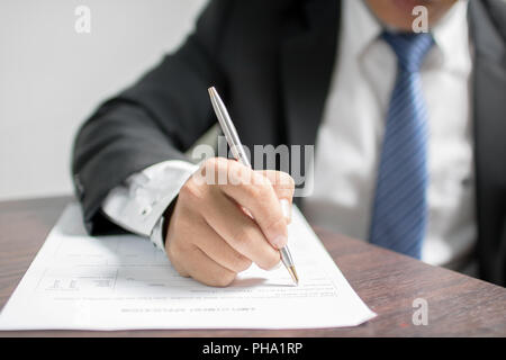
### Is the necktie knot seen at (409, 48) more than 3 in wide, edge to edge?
No.

